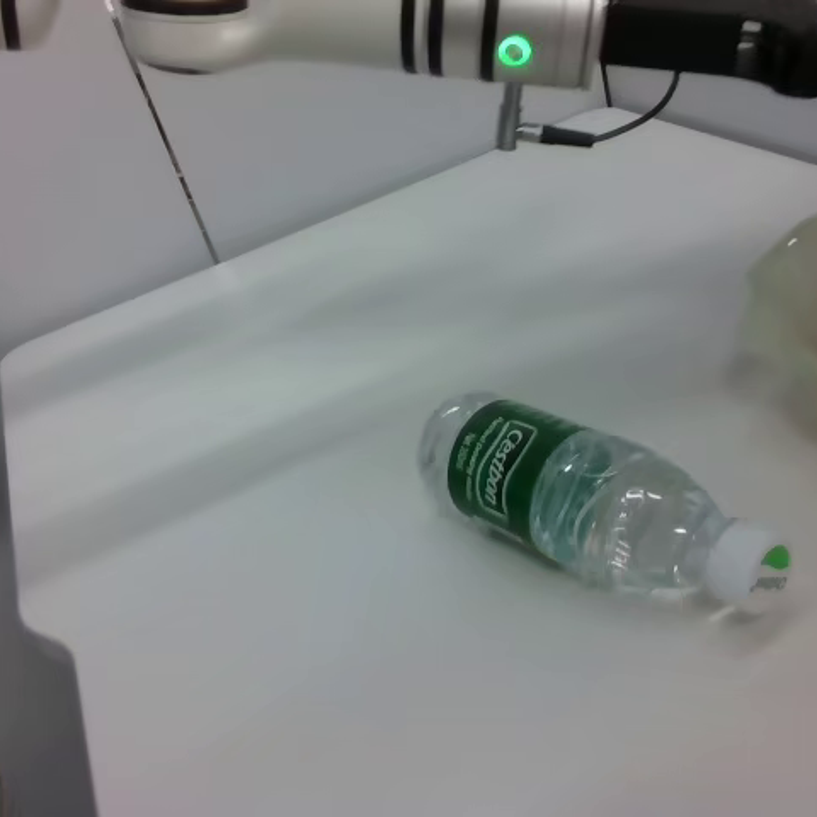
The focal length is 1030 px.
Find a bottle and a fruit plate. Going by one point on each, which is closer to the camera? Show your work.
Bottle: pixel (579, 494), depth ≈ 42.7 cm
Fruit plate: pixel (809, 281), depth ≈ 54.2 cm
Depths: 42.7 < 54.2
Answer: bottle
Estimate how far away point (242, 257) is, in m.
0.911
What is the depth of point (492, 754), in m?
0.393
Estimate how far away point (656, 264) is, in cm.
69.1
